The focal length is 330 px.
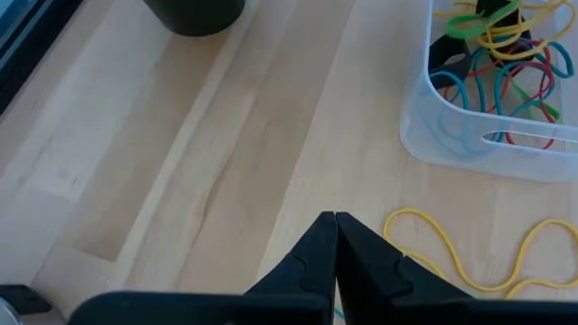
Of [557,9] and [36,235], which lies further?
[557,9]

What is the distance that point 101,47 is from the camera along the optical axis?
29.5 cm

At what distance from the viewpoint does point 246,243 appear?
0.736ft

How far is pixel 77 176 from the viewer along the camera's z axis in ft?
0.819

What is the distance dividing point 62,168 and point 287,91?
0.182 metres

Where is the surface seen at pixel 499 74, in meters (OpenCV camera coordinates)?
(0.164, -0.068, 0.253)

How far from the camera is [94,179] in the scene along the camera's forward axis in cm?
24.8

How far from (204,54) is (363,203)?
0.182 meters

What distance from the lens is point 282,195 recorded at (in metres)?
0.236

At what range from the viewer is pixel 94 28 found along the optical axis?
304mm

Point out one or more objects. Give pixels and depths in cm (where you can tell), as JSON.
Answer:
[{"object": "small clear plastic rectangular bin", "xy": [445, 151]}, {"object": "yellow band", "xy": [490, 288]}, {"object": "bare light wooden table", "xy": [221, 158], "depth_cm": 24.9}]

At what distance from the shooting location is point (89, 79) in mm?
283

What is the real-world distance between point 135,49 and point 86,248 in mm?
171

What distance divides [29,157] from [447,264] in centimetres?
31.7

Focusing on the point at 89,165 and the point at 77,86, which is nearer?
the point at 89,165

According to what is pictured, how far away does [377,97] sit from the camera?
0.262 meters

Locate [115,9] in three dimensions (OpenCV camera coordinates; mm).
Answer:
(-160, -141, 311)

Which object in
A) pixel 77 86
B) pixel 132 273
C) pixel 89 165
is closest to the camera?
pixel 132 273
